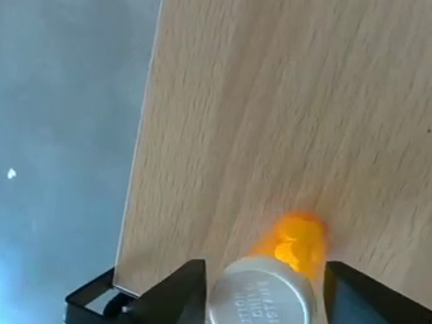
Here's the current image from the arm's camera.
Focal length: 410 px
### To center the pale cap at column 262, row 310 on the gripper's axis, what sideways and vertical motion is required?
0.003 m left / 0.003 m down

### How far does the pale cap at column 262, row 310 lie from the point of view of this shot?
0.102 m

